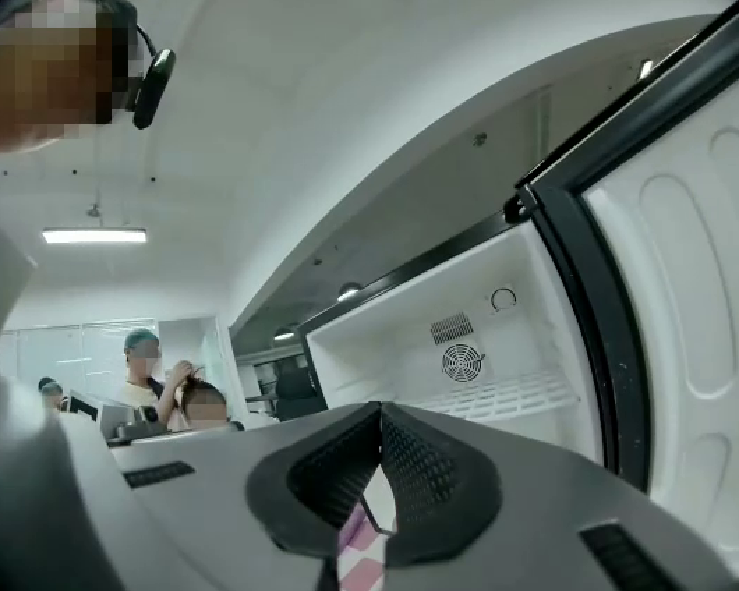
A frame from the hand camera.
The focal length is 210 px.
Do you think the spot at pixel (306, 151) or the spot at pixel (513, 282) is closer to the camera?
spot at pixel (513, 282)
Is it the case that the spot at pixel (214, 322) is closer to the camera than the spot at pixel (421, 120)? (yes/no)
No.
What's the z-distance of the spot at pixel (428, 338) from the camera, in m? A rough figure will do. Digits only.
0.4
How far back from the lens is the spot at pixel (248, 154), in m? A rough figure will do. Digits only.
2.2
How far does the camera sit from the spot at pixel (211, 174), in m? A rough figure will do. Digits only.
2.3
